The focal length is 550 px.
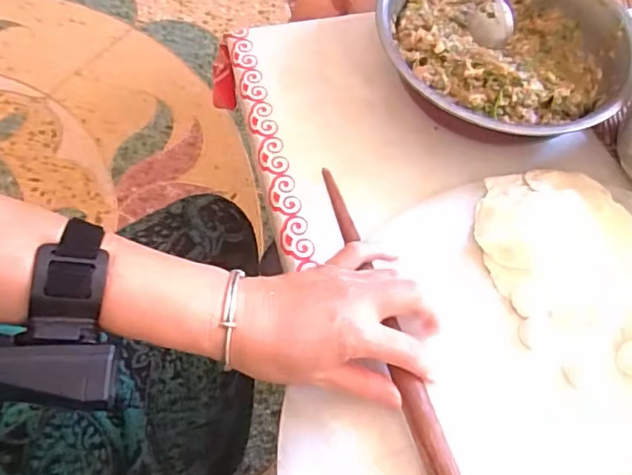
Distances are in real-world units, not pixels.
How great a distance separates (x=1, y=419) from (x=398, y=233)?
317 mm

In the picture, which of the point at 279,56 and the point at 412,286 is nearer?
the point at 412,286

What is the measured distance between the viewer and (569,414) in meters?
0.393

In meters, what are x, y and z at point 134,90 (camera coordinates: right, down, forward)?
(-0.424, -0.346, 1.320)

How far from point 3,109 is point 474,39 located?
3.600 ft

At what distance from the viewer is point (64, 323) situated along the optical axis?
32.4cm

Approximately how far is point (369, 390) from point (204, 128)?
100.4 centimetres

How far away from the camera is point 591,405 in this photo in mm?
394

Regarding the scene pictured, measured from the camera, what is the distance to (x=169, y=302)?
13.15 inches

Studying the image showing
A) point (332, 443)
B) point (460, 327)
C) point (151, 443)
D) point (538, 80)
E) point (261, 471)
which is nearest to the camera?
point (332, 443)

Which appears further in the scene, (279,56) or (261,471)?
(261,471)

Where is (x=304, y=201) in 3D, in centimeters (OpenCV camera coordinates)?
(-1.0, -3.2, 48.3)

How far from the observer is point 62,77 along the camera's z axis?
1325 millimetres

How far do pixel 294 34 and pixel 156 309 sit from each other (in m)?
0.360

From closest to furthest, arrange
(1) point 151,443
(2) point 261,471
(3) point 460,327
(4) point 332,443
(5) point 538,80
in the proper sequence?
1. (4) point 332,443
2. (3) point 460,327
3. (1) point 151,443
4. (5) point 538,80
5. (2) point 261,471

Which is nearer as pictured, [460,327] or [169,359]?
[460,327]

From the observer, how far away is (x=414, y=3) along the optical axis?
54.3cm

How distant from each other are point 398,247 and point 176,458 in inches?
10.03

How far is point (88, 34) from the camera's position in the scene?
1.395 metres

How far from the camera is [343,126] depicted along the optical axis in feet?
1.722

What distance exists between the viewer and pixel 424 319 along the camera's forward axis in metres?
0.389

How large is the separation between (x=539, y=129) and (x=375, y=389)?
0.248 m

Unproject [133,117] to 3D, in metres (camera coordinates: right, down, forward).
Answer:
(-0.407, -0.270, 1.265)
